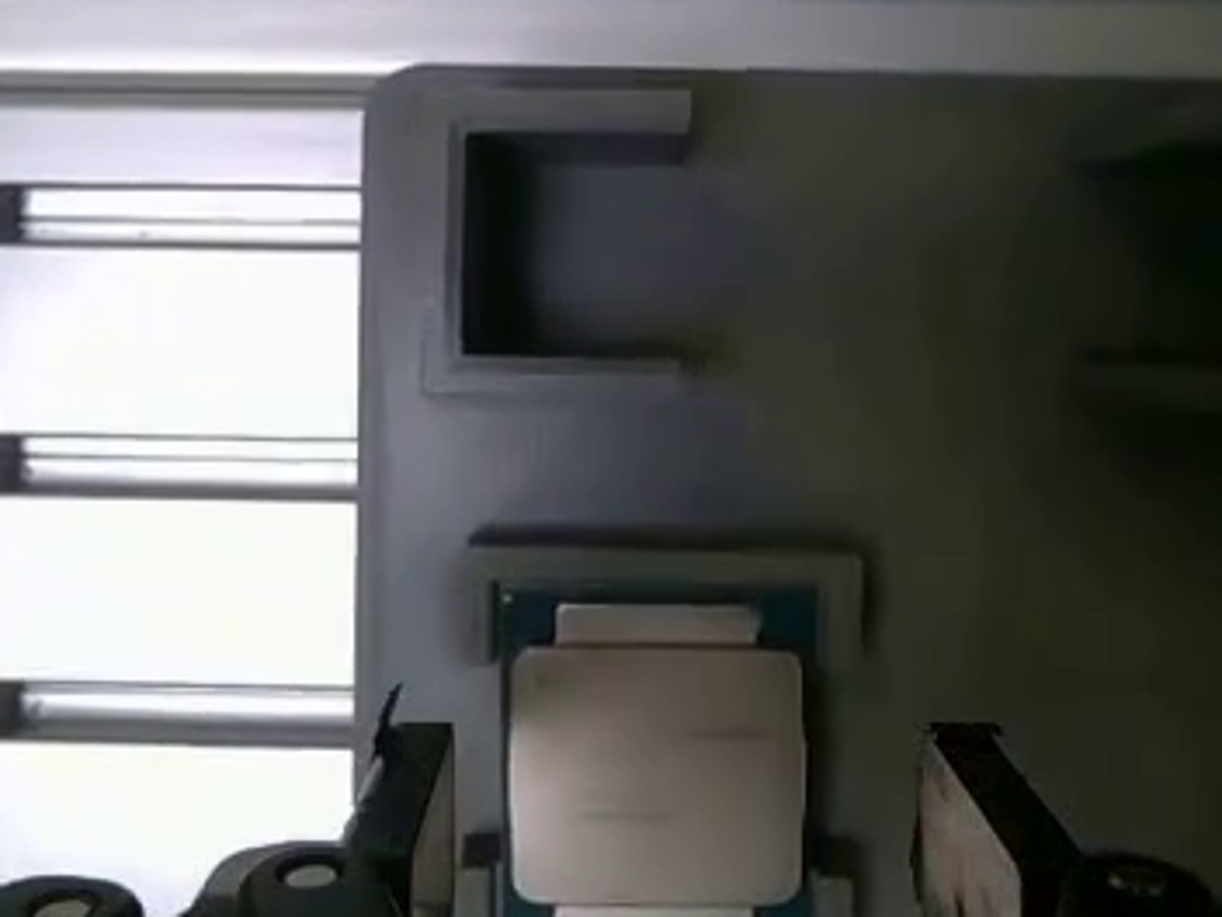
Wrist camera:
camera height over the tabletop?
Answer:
approximately 21.3 cm
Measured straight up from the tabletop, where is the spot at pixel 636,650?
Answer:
approximately 1.7 cm
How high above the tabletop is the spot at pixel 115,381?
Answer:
approximately 0.0 cm
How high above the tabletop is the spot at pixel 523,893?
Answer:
approximately 1.7 cm
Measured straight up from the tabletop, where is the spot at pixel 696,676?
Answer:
approximately 1.7 cm
